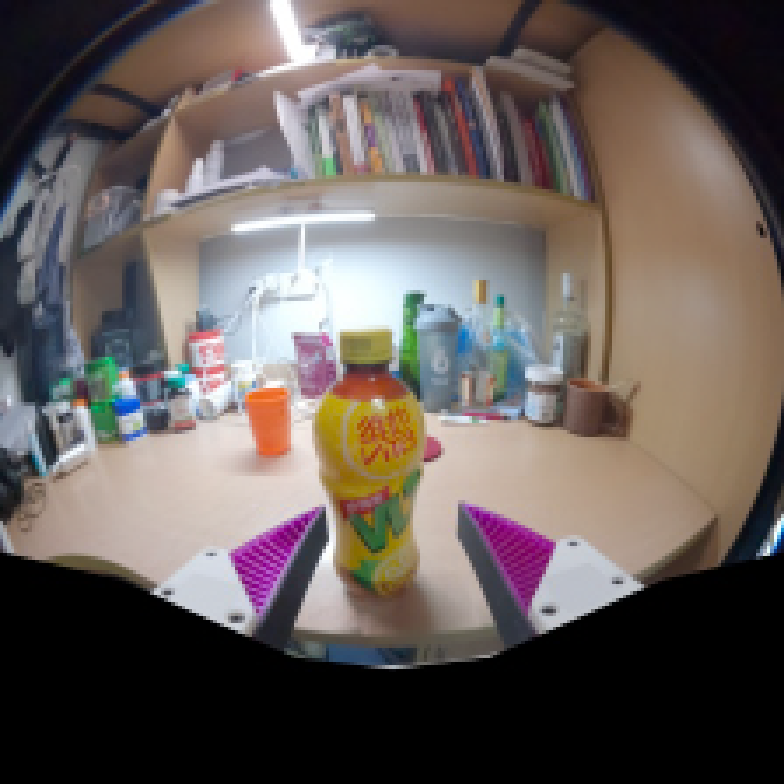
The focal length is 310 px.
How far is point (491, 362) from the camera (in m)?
0.610
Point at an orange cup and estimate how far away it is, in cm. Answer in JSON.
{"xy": [267, 418], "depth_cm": 43.0}
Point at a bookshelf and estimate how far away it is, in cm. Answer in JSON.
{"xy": [421, 134], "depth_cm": 44.3}
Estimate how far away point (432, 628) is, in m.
0.177
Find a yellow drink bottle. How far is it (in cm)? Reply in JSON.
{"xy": [372, 474], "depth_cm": 16.0}
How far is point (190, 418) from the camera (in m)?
0.521
